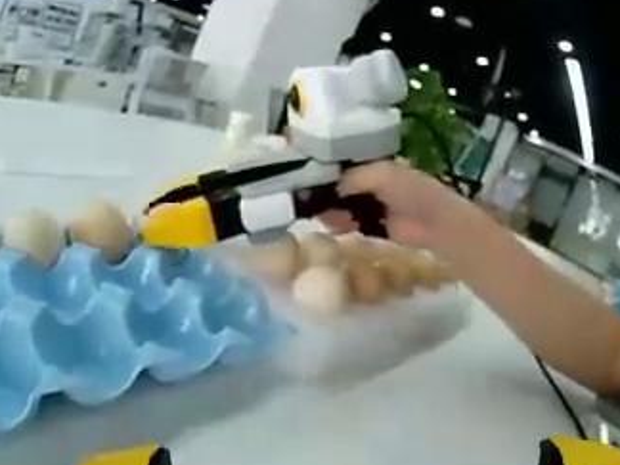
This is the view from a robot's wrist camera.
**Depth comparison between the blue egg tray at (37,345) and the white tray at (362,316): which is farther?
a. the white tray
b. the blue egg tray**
a.

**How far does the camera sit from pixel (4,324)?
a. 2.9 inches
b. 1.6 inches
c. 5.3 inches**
c.

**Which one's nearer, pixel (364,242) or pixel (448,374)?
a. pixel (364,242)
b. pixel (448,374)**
b.

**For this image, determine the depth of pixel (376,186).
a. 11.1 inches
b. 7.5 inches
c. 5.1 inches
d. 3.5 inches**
a.

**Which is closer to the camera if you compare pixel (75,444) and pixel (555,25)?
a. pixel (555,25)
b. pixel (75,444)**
b.

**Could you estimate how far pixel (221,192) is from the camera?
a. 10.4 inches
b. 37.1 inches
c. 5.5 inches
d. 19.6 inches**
a.

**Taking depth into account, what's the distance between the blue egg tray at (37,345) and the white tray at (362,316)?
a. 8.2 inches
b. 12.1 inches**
a.

